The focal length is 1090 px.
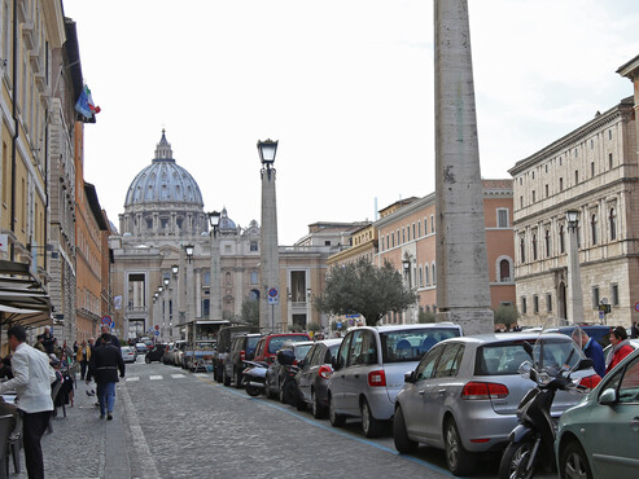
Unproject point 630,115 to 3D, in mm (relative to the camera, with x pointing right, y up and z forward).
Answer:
(19688, 7819, 67875)

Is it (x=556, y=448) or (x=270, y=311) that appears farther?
(x=270, y=311)

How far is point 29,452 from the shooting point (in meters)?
10.9

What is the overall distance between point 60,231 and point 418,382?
3520 cm

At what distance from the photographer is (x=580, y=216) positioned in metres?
75.1

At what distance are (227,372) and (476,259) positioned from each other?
764 inches

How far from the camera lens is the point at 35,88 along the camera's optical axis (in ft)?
120

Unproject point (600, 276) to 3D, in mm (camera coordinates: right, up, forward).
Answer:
(18733, -2480, 71989)

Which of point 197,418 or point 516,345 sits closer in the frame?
point 516,345

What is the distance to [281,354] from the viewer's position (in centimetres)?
2474

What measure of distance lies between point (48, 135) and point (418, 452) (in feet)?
104

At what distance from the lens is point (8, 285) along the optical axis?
700 inches

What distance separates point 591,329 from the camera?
24.9m

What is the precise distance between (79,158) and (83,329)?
37.7 ft

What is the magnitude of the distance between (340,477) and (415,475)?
0.82 m

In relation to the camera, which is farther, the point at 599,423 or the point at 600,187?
the point at 600,187

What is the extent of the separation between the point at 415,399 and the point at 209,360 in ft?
131

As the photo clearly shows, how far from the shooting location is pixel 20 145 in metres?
29.9

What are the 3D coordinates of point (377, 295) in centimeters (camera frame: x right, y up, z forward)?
(415, -399, 7760)

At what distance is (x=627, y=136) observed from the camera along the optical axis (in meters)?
68.2

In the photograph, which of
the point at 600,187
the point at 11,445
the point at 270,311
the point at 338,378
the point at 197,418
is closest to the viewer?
the point at 11,445

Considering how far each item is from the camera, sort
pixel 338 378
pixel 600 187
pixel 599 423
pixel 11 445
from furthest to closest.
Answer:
pixel 600 187, pixel 338 378, pixel 11 445, pixel 599 423

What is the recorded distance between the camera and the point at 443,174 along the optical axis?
18.7 meters
